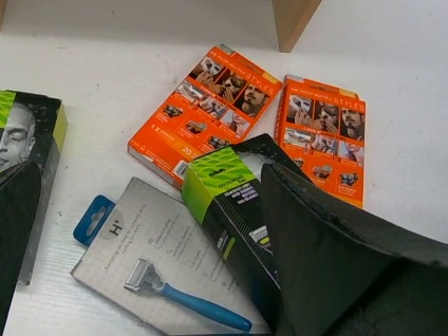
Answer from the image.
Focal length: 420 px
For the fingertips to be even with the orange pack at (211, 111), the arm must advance 23.2 cm.
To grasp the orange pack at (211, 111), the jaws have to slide right.
